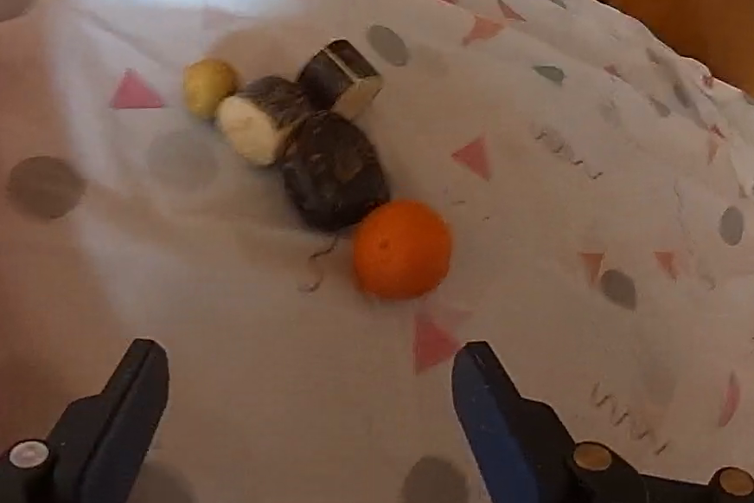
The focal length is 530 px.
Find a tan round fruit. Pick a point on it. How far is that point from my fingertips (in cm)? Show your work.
Where the fingertips would meet: pixel (307, 346), depth ~ 13.1 cm
Tan round fruit: pixel (209, 79), depth ~ 22.1 cm
Forward = object depth - fingertip depth = 22.1 - 13.1 = 9.0 cm
Right of the fingertips ~ -4.2 cm
Down from the fingertips ~ -9.0 cm
Distance = sqrt(forward**2 + right**2 + down**2) = sqrt(9.0**2 + (-4.2)**2 + (-9.0)**2) = 13.4 cm
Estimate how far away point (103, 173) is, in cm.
19.7
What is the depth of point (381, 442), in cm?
17.8
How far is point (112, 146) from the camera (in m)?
0.206
